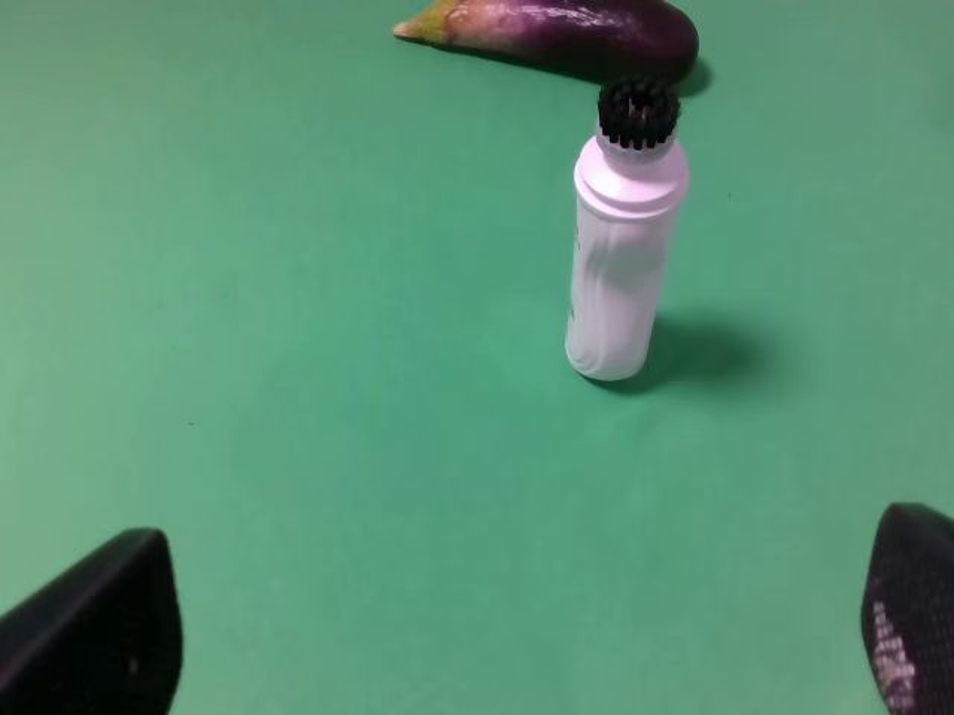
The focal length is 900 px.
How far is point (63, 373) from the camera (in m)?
0.418
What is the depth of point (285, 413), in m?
0.403
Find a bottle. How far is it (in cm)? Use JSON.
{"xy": [631, 178], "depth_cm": 30.5}
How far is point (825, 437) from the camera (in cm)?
38.8
